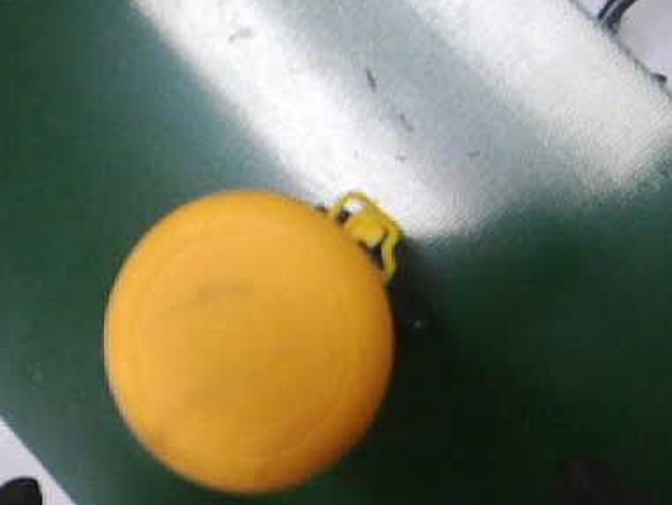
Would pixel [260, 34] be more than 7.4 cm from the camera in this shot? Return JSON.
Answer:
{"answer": true}
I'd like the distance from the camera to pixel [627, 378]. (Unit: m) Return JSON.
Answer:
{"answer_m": 0.18}
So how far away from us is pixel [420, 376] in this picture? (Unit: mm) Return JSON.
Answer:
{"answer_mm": 179}
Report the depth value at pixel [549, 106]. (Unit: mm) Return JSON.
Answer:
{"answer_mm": 178}
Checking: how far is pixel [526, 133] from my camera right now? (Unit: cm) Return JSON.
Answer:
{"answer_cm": 18}
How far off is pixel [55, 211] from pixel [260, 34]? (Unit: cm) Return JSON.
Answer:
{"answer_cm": 6}
